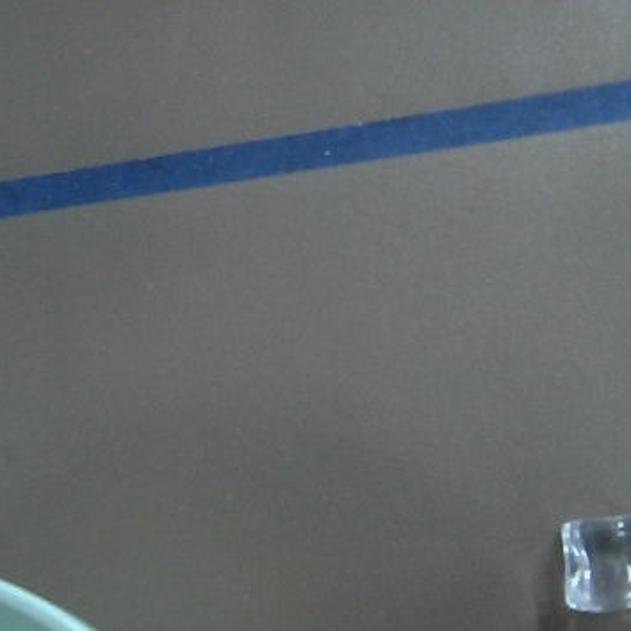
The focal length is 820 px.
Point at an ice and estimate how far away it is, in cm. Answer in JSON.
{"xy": [621, 560], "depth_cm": 17.0}
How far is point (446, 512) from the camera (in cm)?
18.5
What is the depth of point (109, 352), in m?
0.203
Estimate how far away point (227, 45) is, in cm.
21.0
